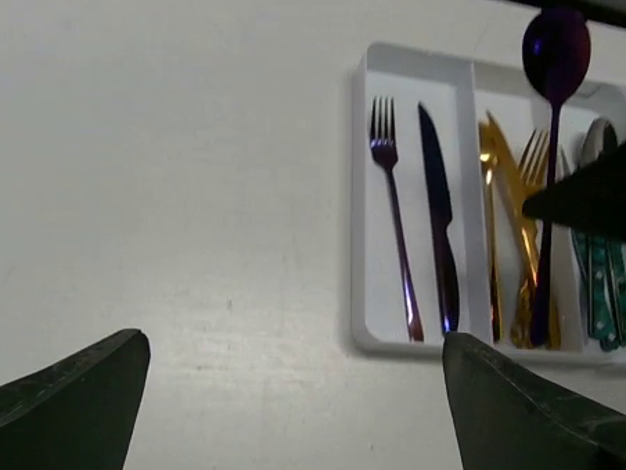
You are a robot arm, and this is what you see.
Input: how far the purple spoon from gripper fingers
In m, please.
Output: 0.280 metres
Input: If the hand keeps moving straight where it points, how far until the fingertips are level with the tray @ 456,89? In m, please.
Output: 0.384 metres
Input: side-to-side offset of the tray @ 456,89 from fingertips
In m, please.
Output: 0.138 metres right
